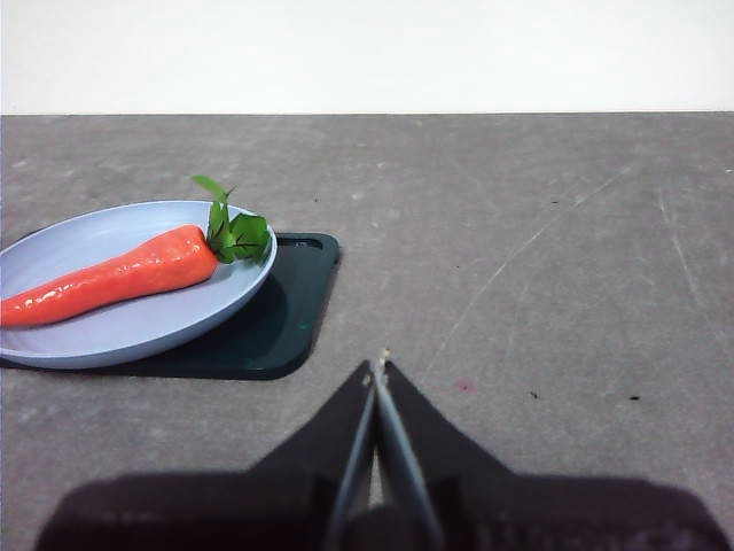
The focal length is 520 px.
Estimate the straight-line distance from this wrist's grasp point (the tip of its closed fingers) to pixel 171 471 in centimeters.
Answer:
17.3

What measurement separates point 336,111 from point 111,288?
0.48 meters

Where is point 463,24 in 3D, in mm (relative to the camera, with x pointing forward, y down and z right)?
(656, -315, 111)

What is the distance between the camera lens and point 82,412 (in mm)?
281

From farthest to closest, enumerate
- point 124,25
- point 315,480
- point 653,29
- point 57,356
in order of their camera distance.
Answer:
point 124,25
point 653,29
point 57,356
point 315,480

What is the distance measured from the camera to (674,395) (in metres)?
0.28

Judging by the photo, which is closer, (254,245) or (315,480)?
(315,480)

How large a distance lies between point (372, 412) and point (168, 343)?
8.65 inches

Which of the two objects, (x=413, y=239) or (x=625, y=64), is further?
(x=625, y=64)

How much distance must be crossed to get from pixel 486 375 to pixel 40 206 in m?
0.46

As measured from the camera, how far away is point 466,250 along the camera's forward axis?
0.41 meters

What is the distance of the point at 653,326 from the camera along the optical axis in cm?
32.3

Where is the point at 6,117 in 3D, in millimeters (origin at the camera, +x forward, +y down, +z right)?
(778, -236, -557)

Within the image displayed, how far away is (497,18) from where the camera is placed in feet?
2.13

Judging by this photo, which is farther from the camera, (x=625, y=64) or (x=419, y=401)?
(x=625, y=64)

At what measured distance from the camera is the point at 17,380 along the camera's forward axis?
0.991ft

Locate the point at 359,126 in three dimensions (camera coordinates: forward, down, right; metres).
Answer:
(0.685, -0.195, -0.022)

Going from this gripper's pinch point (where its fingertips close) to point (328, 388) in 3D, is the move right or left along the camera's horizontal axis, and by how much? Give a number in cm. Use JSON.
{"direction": "left", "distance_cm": 2.8}

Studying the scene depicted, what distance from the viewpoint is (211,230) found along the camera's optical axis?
366 mm

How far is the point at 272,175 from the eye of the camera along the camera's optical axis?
1.810 ft

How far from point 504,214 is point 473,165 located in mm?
116

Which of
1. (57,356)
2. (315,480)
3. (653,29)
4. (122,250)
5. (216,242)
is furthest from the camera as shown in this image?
(653,29)

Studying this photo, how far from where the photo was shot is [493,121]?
0.69 metres

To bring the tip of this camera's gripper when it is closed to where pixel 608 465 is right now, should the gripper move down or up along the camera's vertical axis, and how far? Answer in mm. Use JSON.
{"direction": "down", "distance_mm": 60}

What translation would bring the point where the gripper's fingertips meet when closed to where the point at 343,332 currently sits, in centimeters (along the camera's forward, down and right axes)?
(20.8, 0.8, -2.2)

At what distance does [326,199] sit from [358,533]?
1.384ft

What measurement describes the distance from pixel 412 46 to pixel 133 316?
51.2cm
